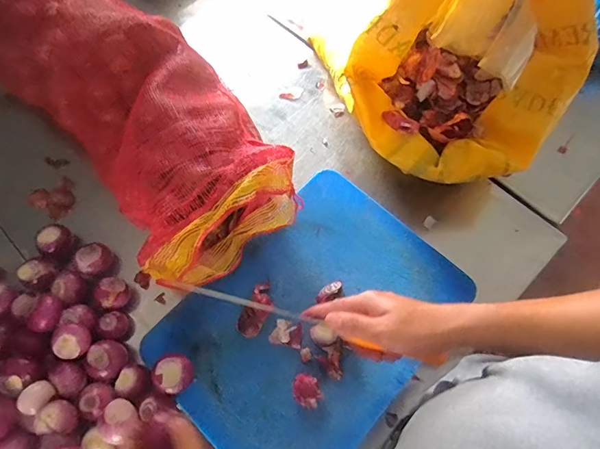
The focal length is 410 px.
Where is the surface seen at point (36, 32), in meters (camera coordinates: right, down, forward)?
(-0.369, -0.269, 0.573)

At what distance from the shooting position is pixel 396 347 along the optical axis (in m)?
0.411

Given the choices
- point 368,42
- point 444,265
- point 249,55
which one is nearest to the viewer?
point 368,42

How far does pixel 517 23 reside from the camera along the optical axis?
46.4 centimetres

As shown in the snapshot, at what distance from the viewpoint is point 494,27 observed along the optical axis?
1.632 ft

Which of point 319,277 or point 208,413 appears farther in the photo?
point 319,277

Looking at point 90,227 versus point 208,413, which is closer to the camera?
point 208,413

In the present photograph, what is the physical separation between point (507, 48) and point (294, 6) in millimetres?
472

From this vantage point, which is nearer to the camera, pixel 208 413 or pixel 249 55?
pixel 208 413

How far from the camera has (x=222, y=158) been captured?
0.534 meters

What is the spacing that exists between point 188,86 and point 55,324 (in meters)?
0.382

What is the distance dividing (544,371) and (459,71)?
41.7 centimetres

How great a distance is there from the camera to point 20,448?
502 millimetres

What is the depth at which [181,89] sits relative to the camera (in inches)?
23.67

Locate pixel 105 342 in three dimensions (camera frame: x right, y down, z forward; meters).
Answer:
(-0.261, 0.159, 0.549)

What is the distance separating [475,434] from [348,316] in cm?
16.4

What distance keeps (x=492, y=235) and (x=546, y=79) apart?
23.1cm

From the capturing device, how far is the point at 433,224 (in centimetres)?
64.3

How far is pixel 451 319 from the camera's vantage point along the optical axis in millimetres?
411

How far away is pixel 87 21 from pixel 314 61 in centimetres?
37.3

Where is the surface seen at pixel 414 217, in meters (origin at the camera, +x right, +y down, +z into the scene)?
(0.182, -0.010, 0.648)

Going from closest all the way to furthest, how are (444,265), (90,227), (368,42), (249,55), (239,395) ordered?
(368,42)
(239,395)
(444,265)
(90,227)
(249,55)

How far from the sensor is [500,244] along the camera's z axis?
24.75 inches
